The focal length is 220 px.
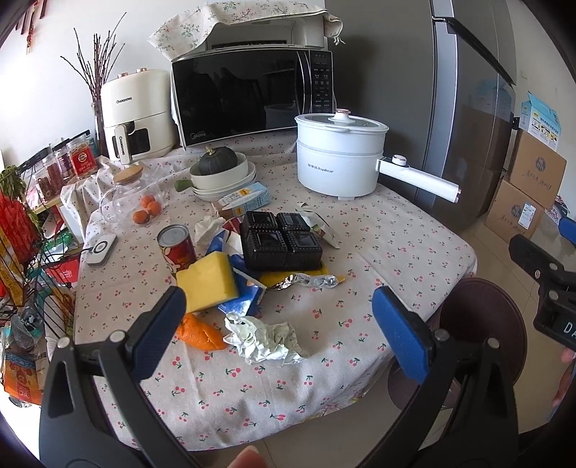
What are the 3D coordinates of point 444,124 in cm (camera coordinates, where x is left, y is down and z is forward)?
(-42.6, -26.2, 40.3)

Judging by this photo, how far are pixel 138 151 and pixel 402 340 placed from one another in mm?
717

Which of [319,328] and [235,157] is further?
[235,157]

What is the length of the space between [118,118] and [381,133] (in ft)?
2.289

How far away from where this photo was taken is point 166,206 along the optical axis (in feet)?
1.711

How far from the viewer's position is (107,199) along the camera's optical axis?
522 mm

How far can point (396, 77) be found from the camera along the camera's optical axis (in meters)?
0.485

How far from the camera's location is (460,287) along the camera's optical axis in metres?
0.308

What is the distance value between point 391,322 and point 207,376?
229 millimetres

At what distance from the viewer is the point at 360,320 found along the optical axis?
10.03 inches

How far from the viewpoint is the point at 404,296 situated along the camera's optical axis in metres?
0.275

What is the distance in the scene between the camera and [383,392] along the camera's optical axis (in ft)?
1.280

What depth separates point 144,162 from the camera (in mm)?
544

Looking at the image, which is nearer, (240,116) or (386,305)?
(386,305)

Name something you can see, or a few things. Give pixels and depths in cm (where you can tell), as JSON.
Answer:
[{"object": "black plastic tray", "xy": [281, 241], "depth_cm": 30.1}, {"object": "glass jar", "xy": [130, 194]}, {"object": "cherry-print tablecloth", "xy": [377, 230], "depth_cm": 40.7}, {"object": "red can", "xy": [176, 247], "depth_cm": 28.5}, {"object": "blue carton", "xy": [245, 299], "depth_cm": 26.2}, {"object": "white electric pot", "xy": [340, 155], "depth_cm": 44.0}]

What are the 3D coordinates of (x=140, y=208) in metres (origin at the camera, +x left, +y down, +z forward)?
(0.374, -0.049, 0.517)

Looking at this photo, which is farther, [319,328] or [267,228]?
[267,228]

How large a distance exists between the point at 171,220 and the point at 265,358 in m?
0.375
